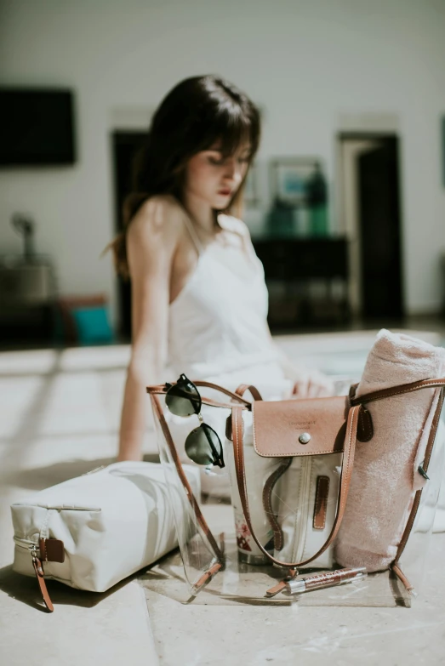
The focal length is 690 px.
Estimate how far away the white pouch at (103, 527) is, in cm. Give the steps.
Edges: (13, 567), (172, 506)
Real span ~ 25.8 cm
Span in pixels = sqrt((172 - 13)**2 + (567 - 506)**2) = 170 px
Depth = focal length * real span / span in pixels = 690 * 25.8 / 170 = 104.7 cm
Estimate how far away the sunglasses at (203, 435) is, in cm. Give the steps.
Edges: (180, 374), (222, 468)
Real span ~ 15.0 cm
Span in pixels = sqrt((222 - 180)**2 + (468 - 374)**2) = 103 px
Depth = focal length * real span / span in pixels = 690 * 15.0 / 103 = 100.5 cm
